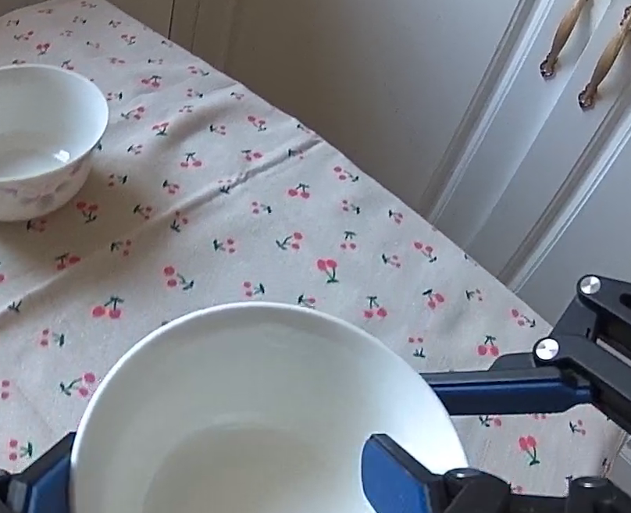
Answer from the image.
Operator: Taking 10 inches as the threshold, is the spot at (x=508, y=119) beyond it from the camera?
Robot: Yes
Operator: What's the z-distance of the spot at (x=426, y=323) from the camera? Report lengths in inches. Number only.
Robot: 13.3
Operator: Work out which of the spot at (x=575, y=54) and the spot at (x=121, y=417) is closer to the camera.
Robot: spot at (x=121, y=417)
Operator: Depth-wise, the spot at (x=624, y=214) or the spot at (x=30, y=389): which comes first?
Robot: spot at (x=30, y=389)
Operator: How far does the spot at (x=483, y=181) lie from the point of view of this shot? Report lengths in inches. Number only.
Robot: 30.5
